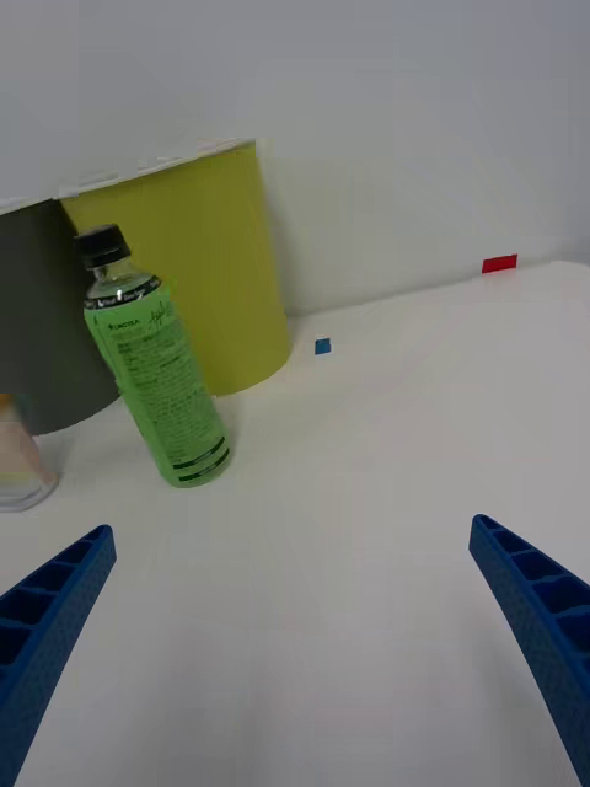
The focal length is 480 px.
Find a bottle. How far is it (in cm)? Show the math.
Position in the image: (154, 369)
Edges: (90, 232), (211, 479)
Span in pixels = sqrt((211 - 90)**2 + (479 - 232)**2) = 275 px
Real span ~ 20.6 cm
Depth = focal length * real span / span in pixels = 480 * 20.6 / 275 = 36.0 cm
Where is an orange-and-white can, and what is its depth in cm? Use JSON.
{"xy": [19, 461], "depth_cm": 41.4}
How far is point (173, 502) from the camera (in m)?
0.389
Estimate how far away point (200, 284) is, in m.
0.448
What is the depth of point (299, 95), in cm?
52.6
